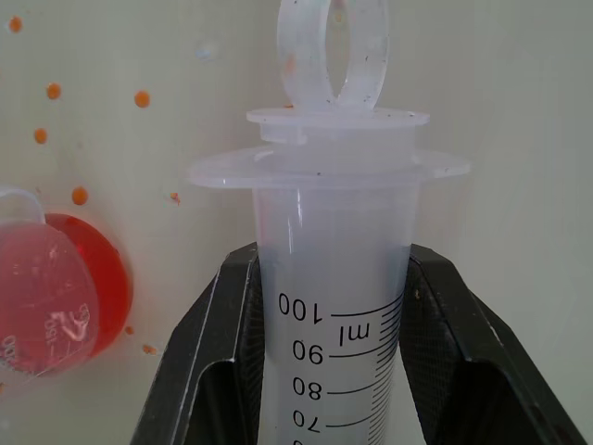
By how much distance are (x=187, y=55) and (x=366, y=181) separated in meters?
0.103

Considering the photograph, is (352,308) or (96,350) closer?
(352,308)

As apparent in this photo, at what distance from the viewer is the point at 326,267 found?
7.2cm

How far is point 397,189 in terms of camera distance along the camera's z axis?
0.229ft

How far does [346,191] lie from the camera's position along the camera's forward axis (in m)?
0.067

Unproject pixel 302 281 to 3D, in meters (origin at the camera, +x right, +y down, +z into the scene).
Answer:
(0.002, 0.012, 0.074)

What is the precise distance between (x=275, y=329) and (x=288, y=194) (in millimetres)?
31

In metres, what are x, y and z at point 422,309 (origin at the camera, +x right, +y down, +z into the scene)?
(0.025, 0.017, 0.071)

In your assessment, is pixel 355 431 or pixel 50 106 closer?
pixel 355 431

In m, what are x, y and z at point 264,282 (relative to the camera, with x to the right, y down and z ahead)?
(-0.006, 0.013, 0.080)

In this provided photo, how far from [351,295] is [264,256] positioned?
2.0 centimetres

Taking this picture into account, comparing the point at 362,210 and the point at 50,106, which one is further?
the point at 50,106

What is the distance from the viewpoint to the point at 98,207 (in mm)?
159

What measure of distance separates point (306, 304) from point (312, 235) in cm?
1.5

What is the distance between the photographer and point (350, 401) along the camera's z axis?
0.083 meters

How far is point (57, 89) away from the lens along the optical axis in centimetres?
15.5

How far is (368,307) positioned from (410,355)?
0.048ft

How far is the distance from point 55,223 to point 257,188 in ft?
0.389

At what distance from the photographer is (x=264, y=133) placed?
0.075 m

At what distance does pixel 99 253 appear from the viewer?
0.153 metres

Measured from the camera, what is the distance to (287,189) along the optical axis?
70mm
